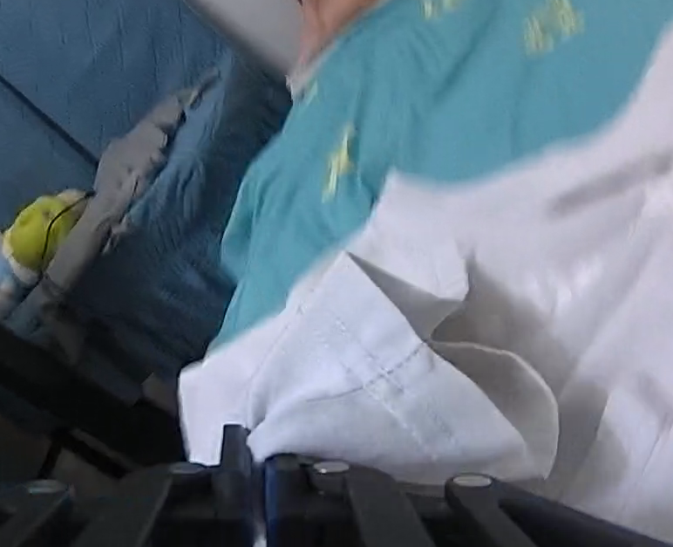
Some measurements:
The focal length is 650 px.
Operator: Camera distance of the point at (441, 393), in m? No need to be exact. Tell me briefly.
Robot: Along the camera's viewing axis, the point at (441, 393) is 0.15 m out.
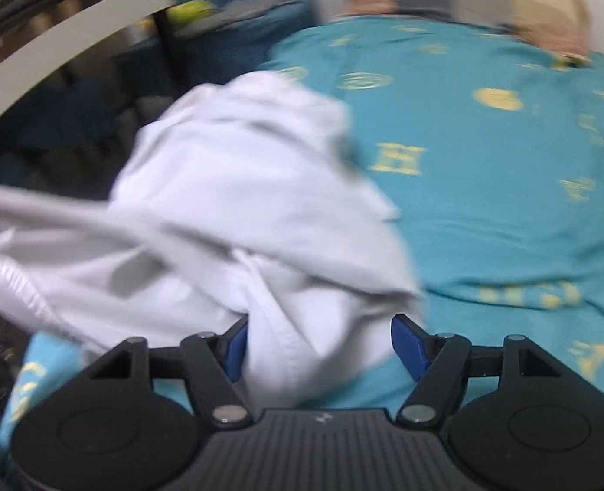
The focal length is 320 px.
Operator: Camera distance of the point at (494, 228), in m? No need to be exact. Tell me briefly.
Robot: Along the camera's viewing axis, the point at (494, 228) is 0.23 m out.
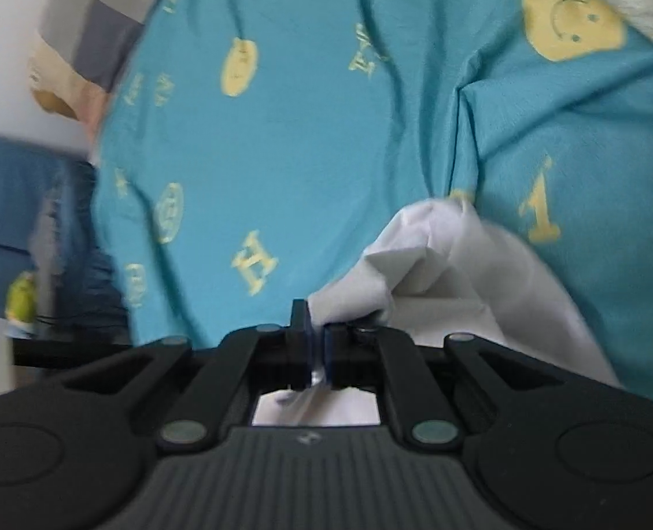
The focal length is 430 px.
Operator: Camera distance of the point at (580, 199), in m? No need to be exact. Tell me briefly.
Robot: Along the camera's viewing axis, the point at (580, 199) is 0.19 m out.
